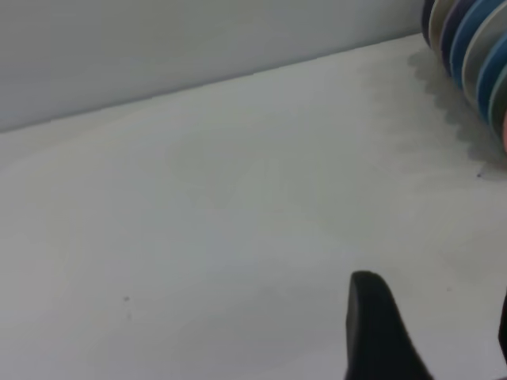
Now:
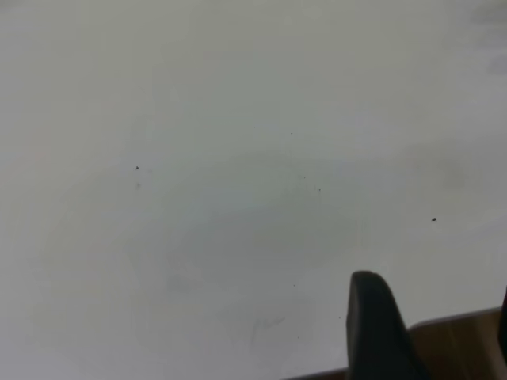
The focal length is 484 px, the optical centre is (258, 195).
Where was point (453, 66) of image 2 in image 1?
[384, 185]
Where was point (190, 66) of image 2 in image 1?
[166, 201]
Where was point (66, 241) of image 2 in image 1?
[60, 368]
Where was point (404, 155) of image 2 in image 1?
[352, 262]
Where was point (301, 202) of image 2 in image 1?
[268, 310]
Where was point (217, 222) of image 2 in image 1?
[196, 336]
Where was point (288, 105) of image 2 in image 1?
[251, 227]
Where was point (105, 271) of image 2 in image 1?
out of view
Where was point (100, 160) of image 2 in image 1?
[88, 289]
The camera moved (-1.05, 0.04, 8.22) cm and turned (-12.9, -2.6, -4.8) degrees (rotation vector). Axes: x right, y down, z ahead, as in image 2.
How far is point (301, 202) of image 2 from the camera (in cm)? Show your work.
Match in image 1: (268, 310)
Lens distortion: small
With the camera's turn undone = (268, 310) rotated by (12.9, 2.6, 4.8) degrees = (285, 200)
Shift in x = 285 − 301 = -16 px
Pixels from centre = 285 − 258 = 27 px
Depth = (focal length × move right − pixels from centre × move ahead) / shift = (484 × (-1.05) − 27 × 8.22) / (-16) = (-508.2 − 221.94) / (-16) = -730.14 / (-16) = 45.6 cm
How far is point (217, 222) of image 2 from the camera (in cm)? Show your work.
Match in image 1: (196, 336)
Lens distortion: small
With the camera's turn undone = (196, 336) rotated by (12.9, 2.6, 4.8) degrees = (214, 218)
Shift in y = 218 − 222 = -4 px, too small to triangulate
Depth ≈ 46.0 cm
